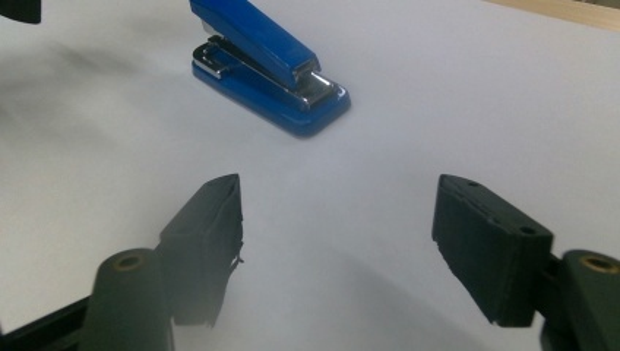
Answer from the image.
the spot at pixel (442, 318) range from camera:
12.6 cm
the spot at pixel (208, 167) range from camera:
18.9 cm
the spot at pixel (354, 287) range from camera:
13.7 cm
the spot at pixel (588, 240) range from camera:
14.3 cm
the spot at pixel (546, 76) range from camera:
22.3 cm
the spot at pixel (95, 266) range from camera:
15.2 cm
